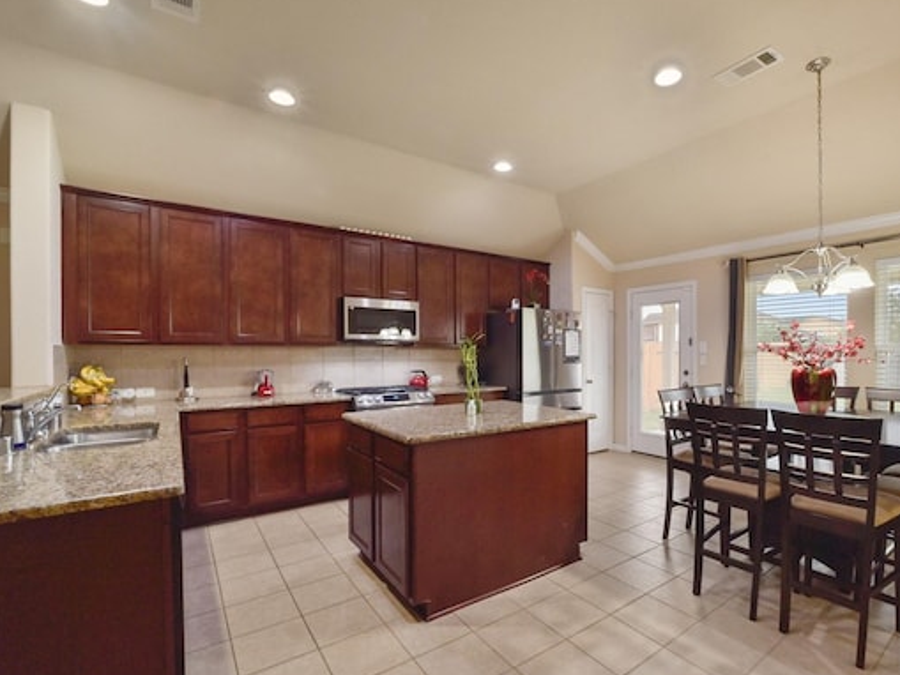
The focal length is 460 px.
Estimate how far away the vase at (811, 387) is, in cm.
291.7
